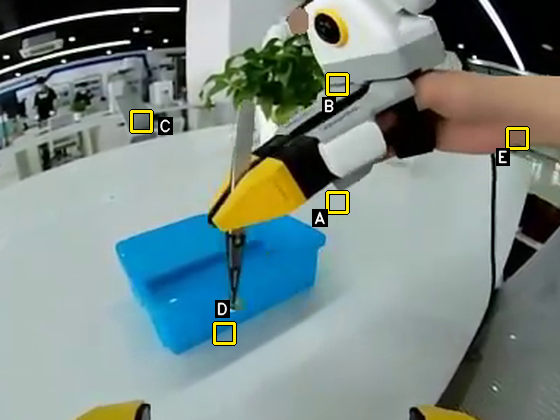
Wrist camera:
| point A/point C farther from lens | point C |
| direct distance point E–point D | 0.272 m |
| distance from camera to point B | 0.206 m |
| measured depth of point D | 0.238 m |
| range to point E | 0.164 m |
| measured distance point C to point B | 2.394 m |
